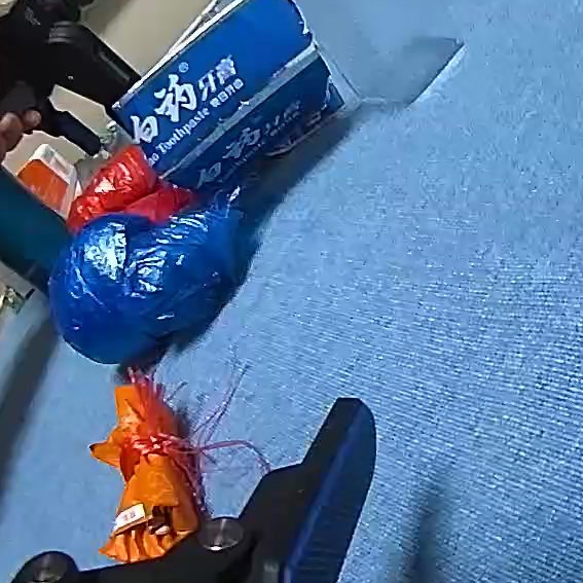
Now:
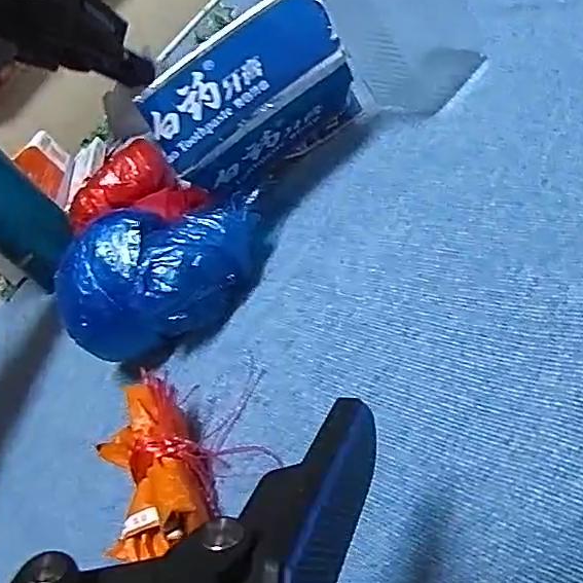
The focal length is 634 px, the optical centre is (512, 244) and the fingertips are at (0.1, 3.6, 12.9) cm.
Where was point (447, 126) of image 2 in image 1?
[425, 114]
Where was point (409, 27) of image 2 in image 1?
[383, 18]
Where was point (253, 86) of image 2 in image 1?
[227, 85]
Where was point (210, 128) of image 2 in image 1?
[187, 128]
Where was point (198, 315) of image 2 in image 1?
[184, 314]
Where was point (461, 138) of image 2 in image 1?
[437, 124]
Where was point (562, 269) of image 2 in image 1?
[529, 250]
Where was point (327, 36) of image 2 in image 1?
[300, 31]
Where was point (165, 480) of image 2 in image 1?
[150, 476]
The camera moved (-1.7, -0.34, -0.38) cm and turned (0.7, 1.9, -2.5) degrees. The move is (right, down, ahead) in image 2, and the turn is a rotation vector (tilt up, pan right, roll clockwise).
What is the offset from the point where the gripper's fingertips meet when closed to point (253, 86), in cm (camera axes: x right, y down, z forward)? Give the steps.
Same point in image 1: (227, 85)
Lens distortion: too large to triangulate
Estimated depth ≈ 24.6 cm
Right of the camera ≈ -10.9 cm
Down from the camera ≈ -6.6 cm
Offset = (right, down, depth) - fingertips = (-10.9, -6.6, 24.6) - (0.1, 3.6, 12.9) = (-11.0, -10.2, 11.7) cm
If I closed now, would that point be between the fingertips? no
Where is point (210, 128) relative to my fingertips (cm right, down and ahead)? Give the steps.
Same point in image 1: (187, 128)
Lens distortion: too large to triangulate
Estimated depth ≈ 24.2 cm
Right of the camera ≈ -12.7 cm
Down from the camera ≈ -4.9 cm
Offset = (right, down, depth) - fingertips = (-12.7, -4.9, 24.2) - (0.1, 3.6, 12.9) = (-12.8, -8.5, 11.3) cm
If I closed now, would that point be between the fingertips? no
